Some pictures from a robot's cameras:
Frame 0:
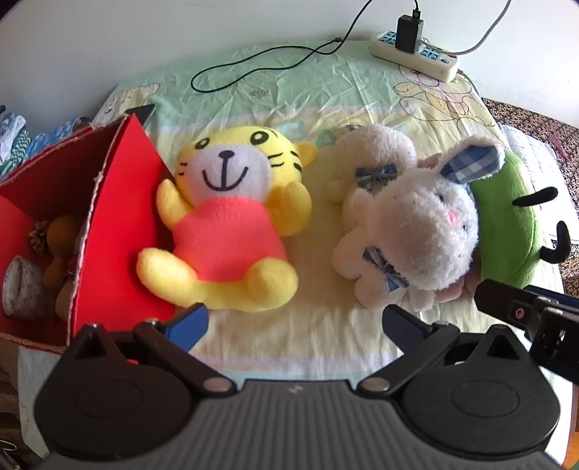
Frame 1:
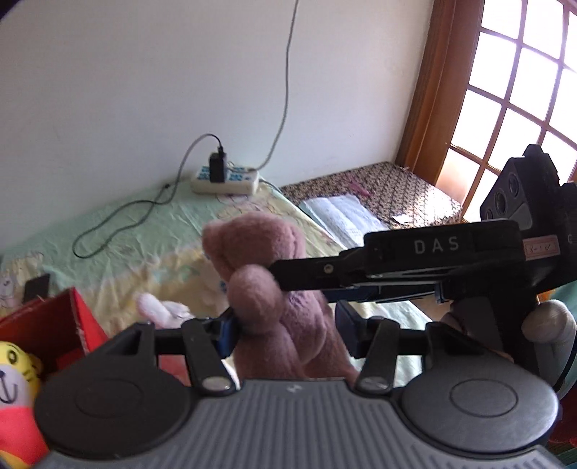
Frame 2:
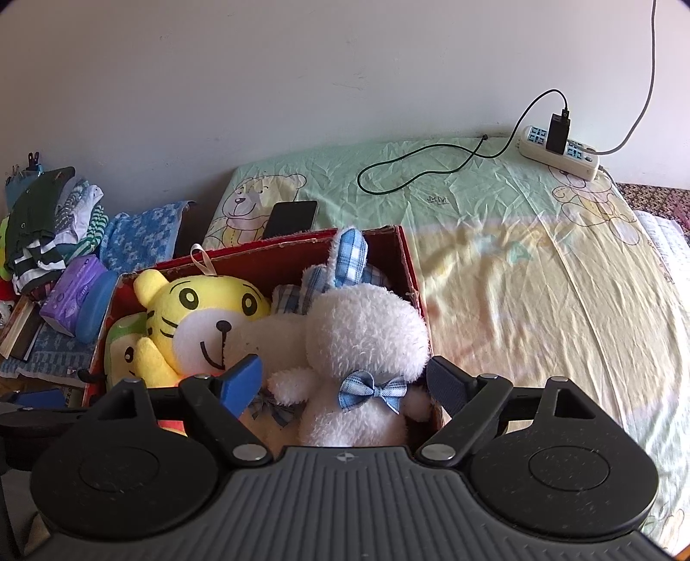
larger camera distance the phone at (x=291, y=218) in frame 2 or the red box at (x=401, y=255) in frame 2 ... The phone
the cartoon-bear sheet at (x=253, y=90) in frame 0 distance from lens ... 12.1 in
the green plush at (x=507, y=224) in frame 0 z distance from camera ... 5.6 in
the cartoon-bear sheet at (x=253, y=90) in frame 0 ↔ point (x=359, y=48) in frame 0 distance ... 7.9 in
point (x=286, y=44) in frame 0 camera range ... 14.5 in
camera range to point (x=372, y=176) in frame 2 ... 20.8 in
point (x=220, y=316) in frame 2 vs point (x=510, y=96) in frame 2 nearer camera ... Point (x=220, y=316) in frame 2
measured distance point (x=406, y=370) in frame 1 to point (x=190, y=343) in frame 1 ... 14.2 in
